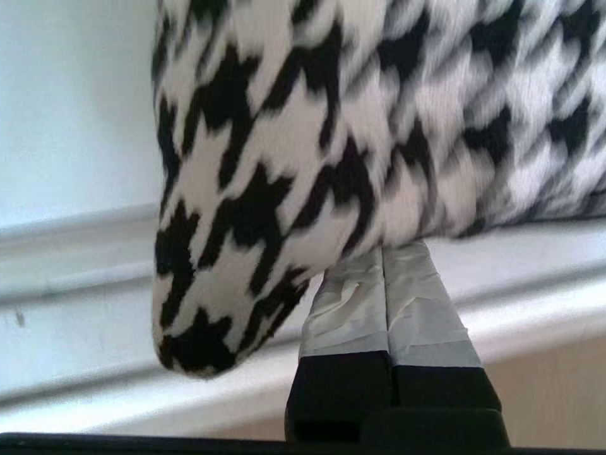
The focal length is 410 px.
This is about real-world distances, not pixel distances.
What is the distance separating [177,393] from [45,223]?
0.297 feet

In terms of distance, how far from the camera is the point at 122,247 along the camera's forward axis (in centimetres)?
18.0

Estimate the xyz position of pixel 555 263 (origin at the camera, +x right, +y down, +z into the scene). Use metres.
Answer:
(0.139, 0.020, 0.214)

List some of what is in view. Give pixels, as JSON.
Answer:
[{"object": "cushion", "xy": [372, 126]}]

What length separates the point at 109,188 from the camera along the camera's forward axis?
17.5 cm

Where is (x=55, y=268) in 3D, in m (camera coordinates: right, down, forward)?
(-0.103, 0.017, 0.178)

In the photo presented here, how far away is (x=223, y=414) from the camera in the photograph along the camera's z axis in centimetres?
19.0

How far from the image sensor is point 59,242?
6.97 inches

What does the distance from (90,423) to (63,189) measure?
99mm

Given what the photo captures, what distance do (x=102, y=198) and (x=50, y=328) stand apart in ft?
0.20

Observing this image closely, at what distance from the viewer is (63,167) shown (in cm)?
17.0

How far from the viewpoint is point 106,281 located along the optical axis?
0.591 ft

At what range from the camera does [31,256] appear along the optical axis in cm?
17.7

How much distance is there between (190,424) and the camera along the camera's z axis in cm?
18.9

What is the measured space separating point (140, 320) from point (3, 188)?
0.07m
